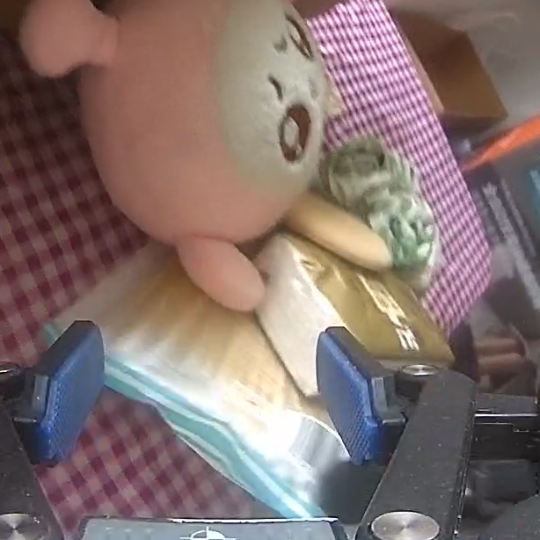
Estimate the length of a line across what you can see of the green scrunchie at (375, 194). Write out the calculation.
True span ≈ 6.8 cm
Edge pixels: (333, 148), (440, 255)
Span in pixels = √((440 − 333)² + (255 − 148)²) = 151 px
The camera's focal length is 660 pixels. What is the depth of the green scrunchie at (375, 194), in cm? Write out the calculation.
Distance from the camera = focal length × true span ÷ span in pixels = 660 × 6.8 ÷ 151 = 29.7 cm
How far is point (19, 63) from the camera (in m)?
0.22
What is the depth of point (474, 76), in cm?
130.3
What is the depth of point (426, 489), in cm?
6.9
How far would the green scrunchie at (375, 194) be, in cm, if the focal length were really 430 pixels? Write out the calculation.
Distance from the camera = focal length × true span ÷ span in pixels = 430 × 6.8 ÷ 151 = 19.4 cm
